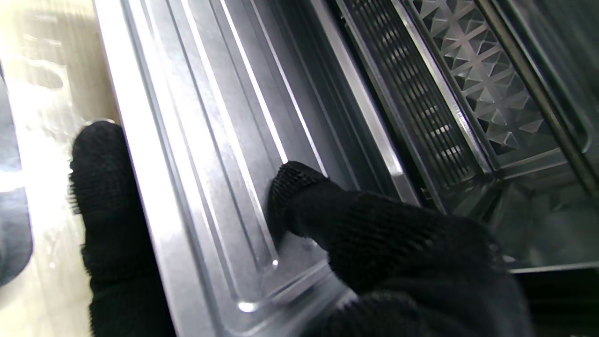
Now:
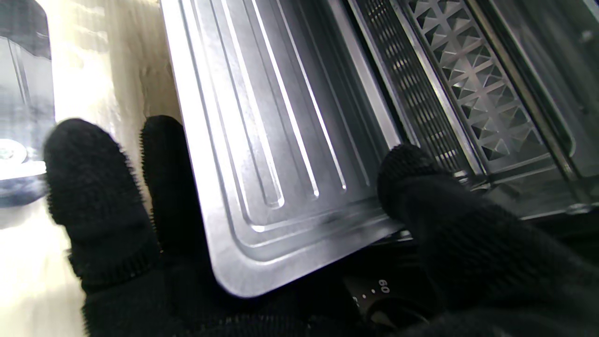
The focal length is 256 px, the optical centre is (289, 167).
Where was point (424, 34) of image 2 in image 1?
[422, 19]
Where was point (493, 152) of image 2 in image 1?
[502, 146]
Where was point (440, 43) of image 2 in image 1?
[441, 28]
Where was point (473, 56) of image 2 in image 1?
[477, 43]
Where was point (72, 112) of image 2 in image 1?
[37, 163]
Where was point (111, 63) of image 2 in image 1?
[79, 96]
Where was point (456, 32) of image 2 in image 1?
[458, 16]
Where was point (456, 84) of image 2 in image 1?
[459, 74]
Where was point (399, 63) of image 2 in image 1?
[394, 55]
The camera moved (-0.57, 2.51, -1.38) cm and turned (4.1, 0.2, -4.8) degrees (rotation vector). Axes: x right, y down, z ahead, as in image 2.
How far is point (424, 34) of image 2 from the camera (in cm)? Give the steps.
Same point in image 1: (422, 19)
Lens distortion: small
Corrected for the turn = (422, 19) rotated by (-4.1, -0.2, 4.8) degrees = (427, 54)
Disparity in y = 54 - 34 = 20 px
Pixels from centre = 54 - 167 = -113 px
Depth = (focal length × move down - pixels from centre × move ahead) / disparity = (256 × 2.51 - (-113) × (-1.38)) / 20 = (642.56 - 155.94) / 20 = 486.62 / 20 = 24.3 cm
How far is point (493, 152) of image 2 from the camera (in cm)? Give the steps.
Same point in image 1: (502, 146)
Lens distortion: small
Corrected for the turn = (502, 146) rotated by (-4.1, -0.2, 4.8) degrees = (501, 182)
Disparity in y = 182 - 152 = 30 px
Pixels from centre = 182 - 167 = 15 px
Depth = (focal length × move down - pixels from centre × move ahead) / disparity = (256 × 2.51 - 15 × (-1.38)) / 30 = (642.56 - (-20.7)) / 30 = 663.26 / 30 = 22.1 cm
